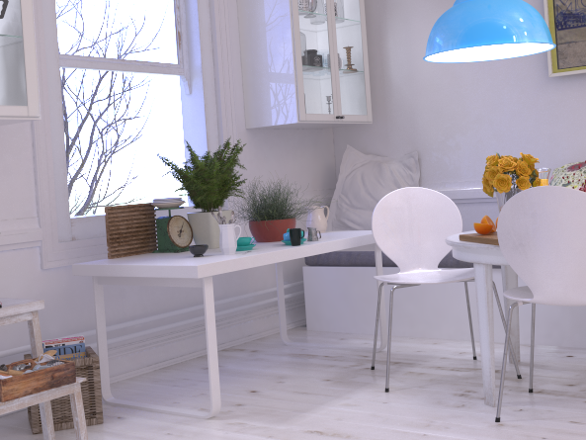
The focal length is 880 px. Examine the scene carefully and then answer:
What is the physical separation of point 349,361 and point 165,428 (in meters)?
1.25

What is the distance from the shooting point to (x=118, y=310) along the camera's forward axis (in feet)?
14.4

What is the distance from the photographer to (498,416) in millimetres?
3216

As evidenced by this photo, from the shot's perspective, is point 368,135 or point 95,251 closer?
point 95,251

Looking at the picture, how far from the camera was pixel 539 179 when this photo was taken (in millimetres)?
3588

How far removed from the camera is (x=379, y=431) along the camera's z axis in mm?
3194

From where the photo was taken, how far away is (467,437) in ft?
10.0

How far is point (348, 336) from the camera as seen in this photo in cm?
504

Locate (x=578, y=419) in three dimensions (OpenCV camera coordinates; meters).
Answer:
(1.02, 0.71, 3.19)

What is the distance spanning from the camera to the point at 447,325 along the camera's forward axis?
15.6ft

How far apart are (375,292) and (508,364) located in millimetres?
1086

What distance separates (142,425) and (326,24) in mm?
2774

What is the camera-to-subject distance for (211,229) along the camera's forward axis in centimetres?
409

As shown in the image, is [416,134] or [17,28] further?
[416,134]

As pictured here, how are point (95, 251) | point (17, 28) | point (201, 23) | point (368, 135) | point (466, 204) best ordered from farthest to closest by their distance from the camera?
point (368, 135) → point (466, 204) → point (201, 23) → point (95, 251) → point (17, 28)

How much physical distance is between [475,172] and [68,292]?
2.60 metres

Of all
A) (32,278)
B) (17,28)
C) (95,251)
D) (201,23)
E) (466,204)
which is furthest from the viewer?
(466,204)

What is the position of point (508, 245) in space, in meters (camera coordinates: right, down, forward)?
(0.77, 0.09, 3.16)

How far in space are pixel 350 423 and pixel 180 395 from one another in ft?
3.08

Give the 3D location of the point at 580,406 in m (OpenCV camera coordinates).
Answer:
(1.07, 0.70, 3.34)

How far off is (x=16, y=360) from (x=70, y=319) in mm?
339

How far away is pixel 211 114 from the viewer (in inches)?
198

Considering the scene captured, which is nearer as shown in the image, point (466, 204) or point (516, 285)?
point (516, 285)
